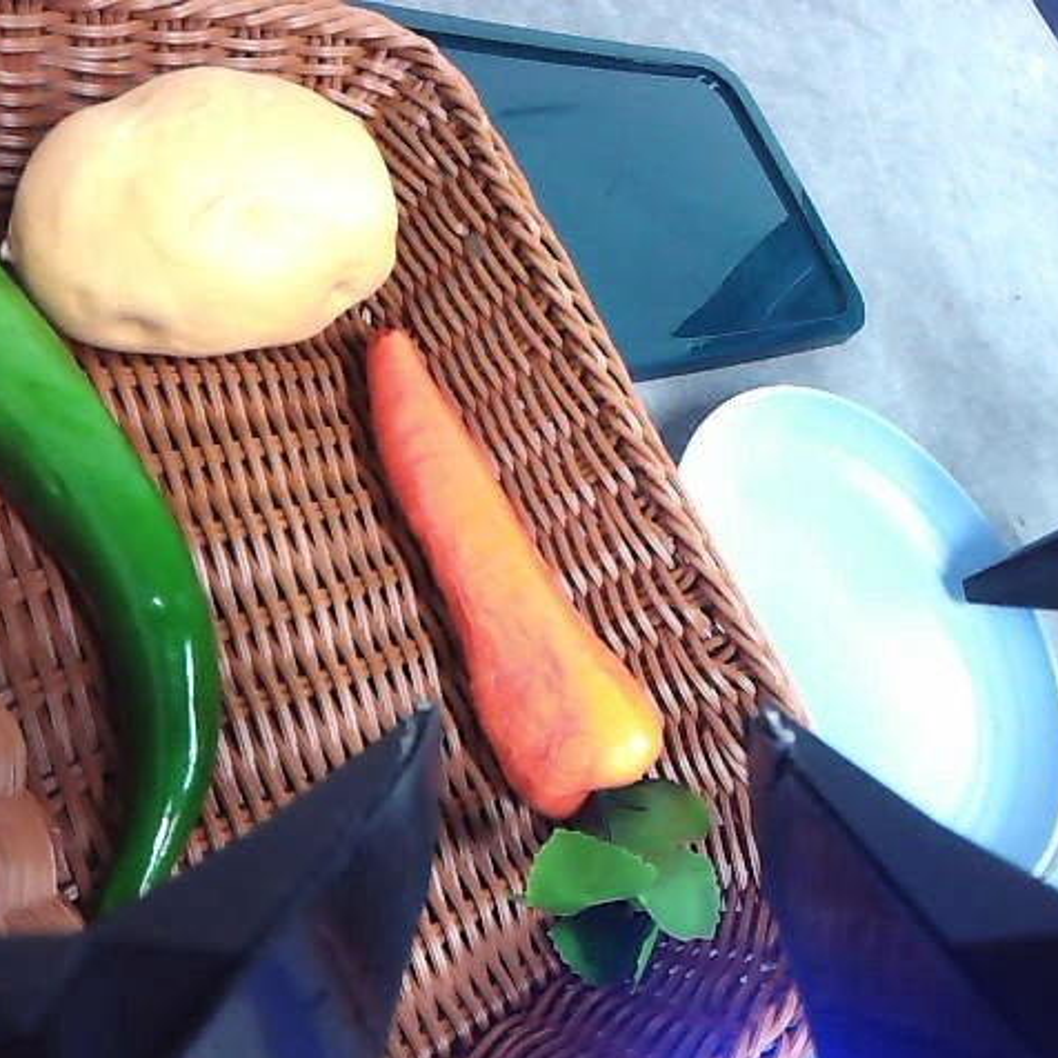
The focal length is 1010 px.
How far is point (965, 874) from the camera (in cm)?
7.6
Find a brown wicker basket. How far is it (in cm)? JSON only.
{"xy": [603, 478], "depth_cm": 28.9}
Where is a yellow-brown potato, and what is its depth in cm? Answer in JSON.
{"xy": [205, 212], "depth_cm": 22.8}
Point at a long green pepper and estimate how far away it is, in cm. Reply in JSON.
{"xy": [70, 514], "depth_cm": 21.5}
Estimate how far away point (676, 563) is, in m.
0.284
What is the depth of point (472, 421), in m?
0.308
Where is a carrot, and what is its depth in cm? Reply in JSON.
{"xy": [501, 590], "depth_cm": 26.0}
